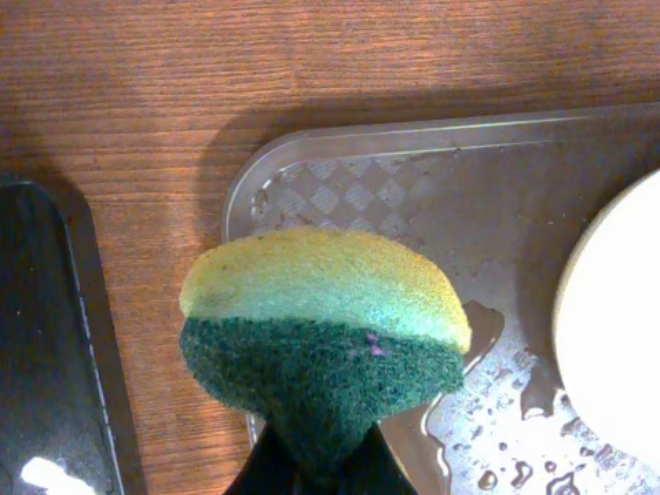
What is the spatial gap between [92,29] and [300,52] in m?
0.10

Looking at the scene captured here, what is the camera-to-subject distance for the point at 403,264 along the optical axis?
0.08 m

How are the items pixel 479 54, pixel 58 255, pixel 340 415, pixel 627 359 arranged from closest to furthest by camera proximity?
1. pixel 340 415
2. pixel 58 255
3. pixel 479 54
4. pixel 627 359

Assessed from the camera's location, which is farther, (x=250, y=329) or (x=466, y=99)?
(x=466, y=99)

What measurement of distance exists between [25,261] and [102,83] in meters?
0.09

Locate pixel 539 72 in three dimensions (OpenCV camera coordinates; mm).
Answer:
(110, -92, 233)

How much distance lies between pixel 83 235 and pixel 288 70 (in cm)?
13.0

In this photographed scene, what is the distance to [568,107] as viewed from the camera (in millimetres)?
238

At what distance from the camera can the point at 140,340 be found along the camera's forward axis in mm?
247

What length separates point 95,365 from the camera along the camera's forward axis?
223 millimetres

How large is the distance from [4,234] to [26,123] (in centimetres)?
5.8

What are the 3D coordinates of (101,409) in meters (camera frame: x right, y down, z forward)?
(-0.119, 0.084, 0.230)

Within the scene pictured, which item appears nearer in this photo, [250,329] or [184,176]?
[250,329]

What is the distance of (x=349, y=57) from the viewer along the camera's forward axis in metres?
0.22

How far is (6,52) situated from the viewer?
0.686ft

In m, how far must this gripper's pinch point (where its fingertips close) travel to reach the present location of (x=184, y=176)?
0.17

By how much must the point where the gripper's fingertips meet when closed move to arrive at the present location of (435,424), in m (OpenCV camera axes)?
(0.066, 0.074, 0.176)

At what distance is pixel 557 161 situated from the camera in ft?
0.80

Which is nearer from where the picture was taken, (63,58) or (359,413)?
(359,413)

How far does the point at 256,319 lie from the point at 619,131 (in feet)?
0.81

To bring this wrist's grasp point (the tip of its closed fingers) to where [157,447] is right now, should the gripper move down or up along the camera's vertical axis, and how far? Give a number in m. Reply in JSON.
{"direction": "down", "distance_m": 0.085}

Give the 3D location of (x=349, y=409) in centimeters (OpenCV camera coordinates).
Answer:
(0.3, 2.7, 7.4)

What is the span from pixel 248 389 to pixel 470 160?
0.649 ft

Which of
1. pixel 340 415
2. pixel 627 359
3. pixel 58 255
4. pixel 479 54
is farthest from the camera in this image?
pixel 627 359

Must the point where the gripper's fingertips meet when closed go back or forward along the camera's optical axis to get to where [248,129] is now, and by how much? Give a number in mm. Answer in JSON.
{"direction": "forward", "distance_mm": 132}

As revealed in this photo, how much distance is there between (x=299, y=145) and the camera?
22.1cm

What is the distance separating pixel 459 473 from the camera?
0.922 ft
